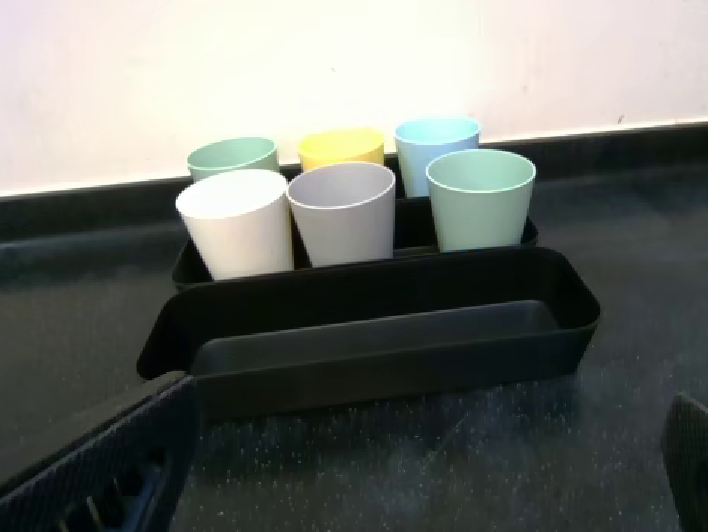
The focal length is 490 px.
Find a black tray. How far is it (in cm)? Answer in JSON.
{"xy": [351, 333], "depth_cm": 33.8}
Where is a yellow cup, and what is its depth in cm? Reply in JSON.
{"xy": [359, 142], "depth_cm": 41.8}
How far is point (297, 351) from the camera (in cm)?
32.7
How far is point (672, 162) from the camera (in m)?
0.508
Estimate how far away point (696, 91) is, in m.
0.488
